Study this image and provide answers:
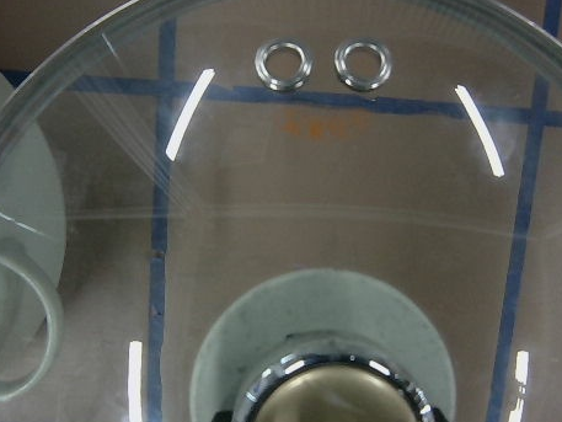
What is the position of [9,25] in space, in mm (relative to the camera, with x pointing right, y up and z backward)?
(-163, 111, -348)

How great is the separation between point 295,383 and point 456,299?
0.894 ft

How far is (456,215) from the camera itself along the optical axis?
358mm

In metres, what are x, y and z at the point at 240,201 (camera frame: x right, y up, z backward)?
(-0.024, 0.006, -0.336)

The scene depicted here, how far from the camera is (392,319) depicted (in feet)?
0.489

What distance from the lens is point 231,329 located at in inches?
5.91

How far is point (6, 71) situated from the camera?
13.88 inches

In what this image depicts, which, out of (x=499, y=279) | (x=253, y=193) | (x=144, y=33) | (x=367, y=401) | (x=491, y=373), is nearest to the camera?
(x=367, y=401)

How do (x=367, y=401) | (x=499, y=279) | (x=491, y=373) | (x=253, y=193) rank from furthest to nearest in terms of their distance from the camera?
(x=491, y=373) > (x=499, y=279) > (x=253, y=193) > (x=367, y=401)

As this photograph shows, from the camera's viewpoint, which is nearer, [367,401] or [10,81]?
[367,401]

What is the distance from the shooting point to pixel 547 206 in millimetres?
345

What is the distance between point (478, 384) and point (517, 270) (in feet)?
0.374

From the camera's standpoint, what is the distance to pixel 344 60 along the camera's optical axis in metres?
0.168

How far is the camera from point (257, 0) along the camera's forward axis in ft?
0.518

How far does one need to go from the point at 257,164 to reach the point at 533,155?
0.165m

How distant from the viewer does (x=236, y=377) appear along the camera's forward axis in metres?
0.151

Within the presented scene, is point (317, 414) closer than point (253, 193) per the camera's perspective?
Yes

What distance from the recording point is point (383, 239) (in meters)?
0.355

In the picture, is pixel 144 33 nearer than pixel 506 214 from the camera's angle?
Yes

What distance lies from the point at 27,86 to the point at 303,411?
0.124 m

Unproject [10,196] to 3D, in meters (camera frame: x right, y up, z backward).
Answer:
(-0.084, 0.005, -0.179)

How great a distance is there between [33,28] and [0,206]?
0.699 feet

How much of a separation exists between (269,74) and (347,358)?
0.291 feet
